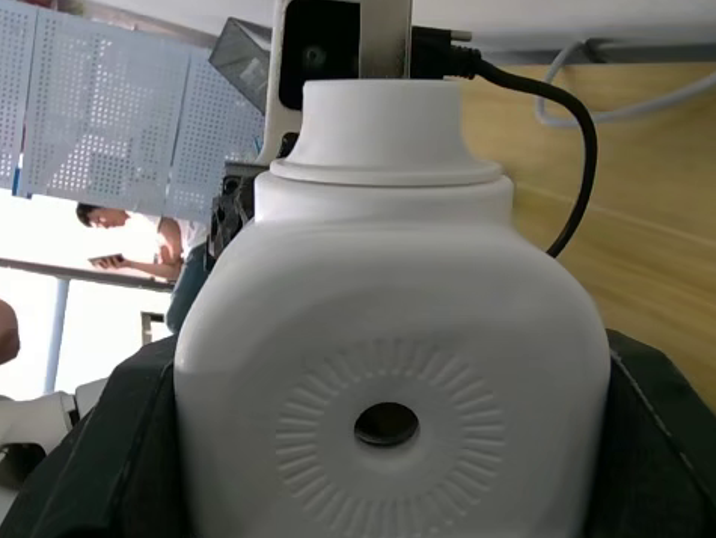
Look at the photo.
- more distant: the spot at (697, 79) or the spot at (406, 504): The spot at (697, 79).
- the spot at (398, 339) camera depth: 0.072 m.
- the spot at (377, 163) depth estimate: 0.077 m.
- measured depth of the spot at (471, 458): 0.078 m.
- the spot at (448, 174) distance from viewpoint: 0.076 m.
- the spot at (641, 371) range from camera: 0.077 m.
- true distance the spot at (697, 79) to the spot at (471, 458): 0.362 m.
